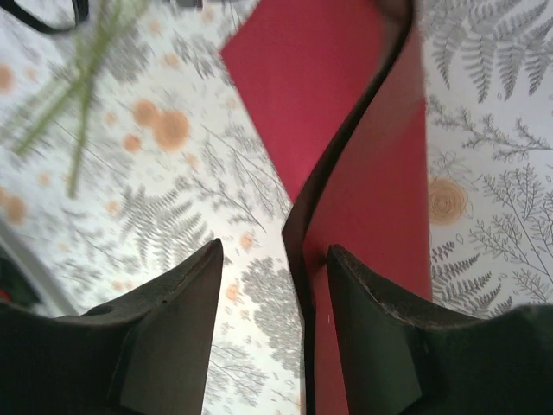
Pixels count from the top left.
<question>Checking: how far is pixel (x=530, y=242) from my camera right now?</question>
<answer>Roughly 284 millimetres.</answer>
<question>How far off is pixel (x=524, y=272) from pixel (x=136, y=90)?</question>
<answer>It comes to 437 millimetres.</answer>
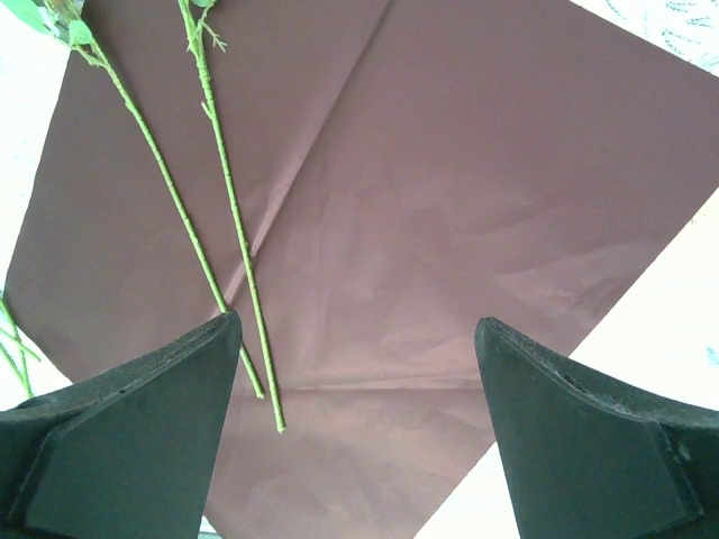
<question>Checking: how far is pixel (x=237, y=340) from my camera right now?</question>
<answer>Roughly 148 millimetres.</answer>
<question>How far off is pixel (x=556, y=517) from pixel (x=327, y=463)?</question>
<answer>It comes to 364 millimetres.</answer>
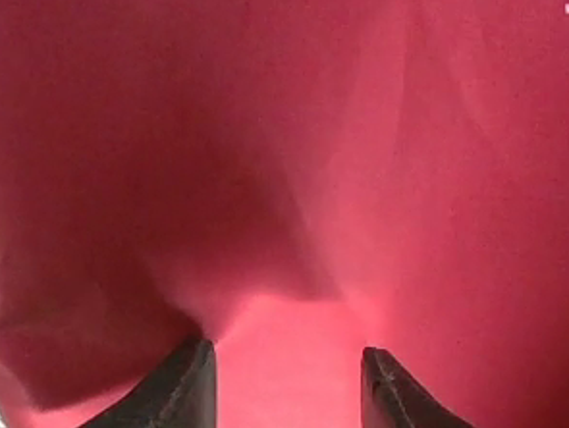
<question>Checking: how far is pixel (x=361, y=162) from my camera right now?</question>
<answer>Roughly 149 millimetres.</answer>
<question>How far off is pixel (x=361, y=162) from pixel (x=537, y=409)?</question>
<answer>It comes to 101 millimetres.</answer>
